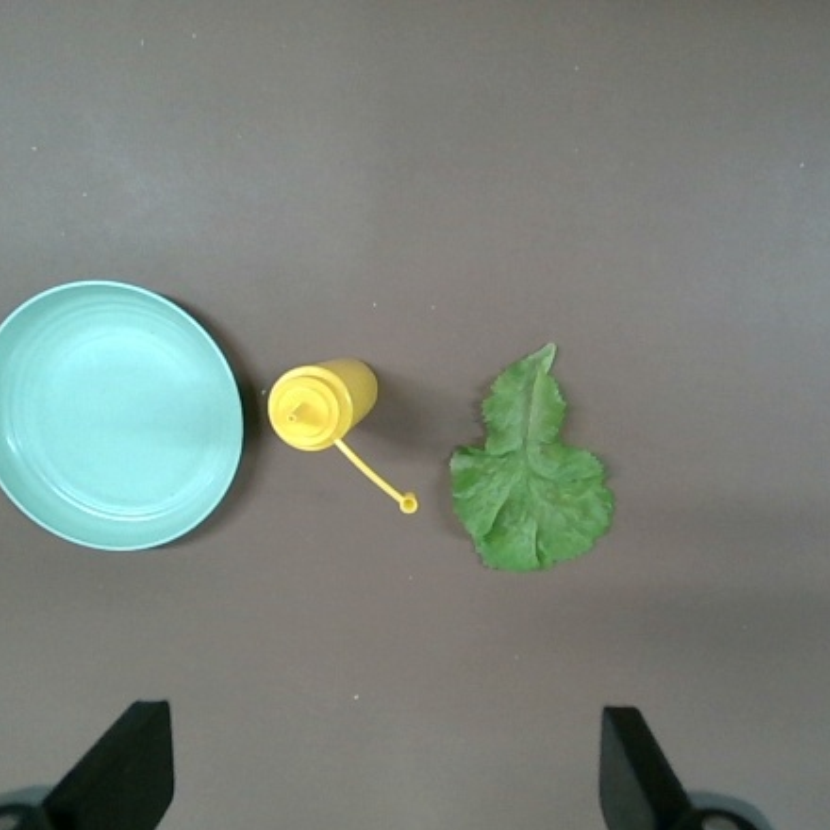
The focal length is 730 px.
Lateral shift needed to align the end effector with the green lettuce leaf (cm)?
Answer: 8.2 to the right
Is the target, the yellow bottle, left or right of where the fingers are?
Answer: left
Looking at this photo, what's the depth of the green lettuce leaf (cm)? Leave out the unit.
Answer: 54.7
